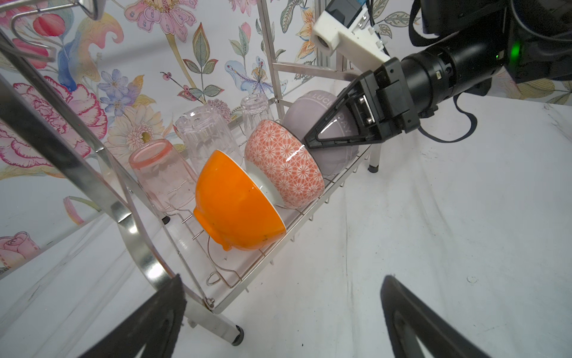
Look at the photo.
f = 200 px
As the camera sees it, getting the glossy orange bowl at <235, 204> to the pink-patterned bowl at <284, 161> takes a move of 0.047 m to the right, 0.039 m up and 0.020 m forward.
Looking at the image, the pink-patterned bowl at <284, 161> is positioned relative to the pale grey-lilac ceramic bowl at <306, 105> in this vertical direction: down.
